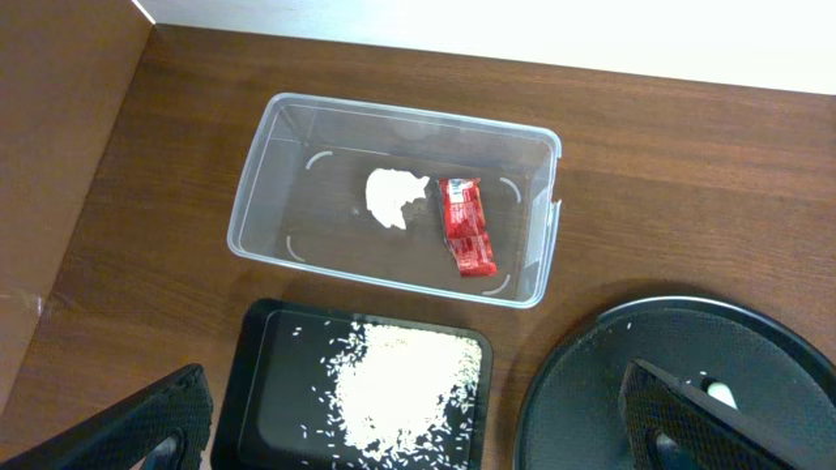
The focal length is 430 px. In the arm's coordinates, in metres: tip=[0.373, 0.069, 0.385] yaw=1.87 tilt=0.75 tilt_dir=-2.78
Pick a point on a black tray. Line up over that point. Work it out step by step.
Black tray: pixel (259, 443)
Going straight down, the gripper lands at: (438, 366)
Offset right in the picture ≈ -0.196 m
Offset up in the picture ≈ -0.082 m
Picture right, in the arm's axes = (cos(yaw), sin(yaw)) = (cos(1.87), sin(1.87)) = (-0.295, 0.956)
Picture up, in the arm's axes = (-sin(yaw), cos(yaw)) = (-0.956, -0.295)
Move = offset right · picture right + offset up · picture up = -0.196 · (-0.295, 0.956) + (-0.082) · (-0.956, -0.295) = (0.136, -0.163) m
New position = tip + move = (0.373, 0.069) + (0.136, -0.163) = (0.509, -0.094) m
Length of the move = √(0.136² + (-0.163)²) = 0.212 m
Lined up to begin with (within 0.02 m)? 0.212 ≥ 0.02, so no
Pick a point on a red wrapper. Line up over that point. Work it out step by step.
Red wrapper: pixel (465, 227)
Going straight down, the gripper lands at: (438, 366)
Offset right in the picture ≈ 0.033 m
Offset up in the picture ≈ 0.156 m
Picture right, in the arm's axes = (cos(yaw), sin(yaw)) = (cos(1.87), sin(1.87)) = (-0.295, 0.956)
Picture up, in the arm's axes = (-sin(yaw), cos(yaw)) = (-0.956, -0.295)
Move = offset right · picture right + offset up · picture up = 0.033 · (-0.295, 0.956) + 0.156 · (-0.956, -0.295) = (-0.159, -0.014) m
New position = tip + move = (0.373, 0.069) + (-0.159, -0.014) = (0.214, 0.055) m
Length of the move = √((-0.159)² + (-0.014)²) = 0.160 m
Lined up to begin with (within 0.02 m)? 0.160 ≥ 0.02, so no
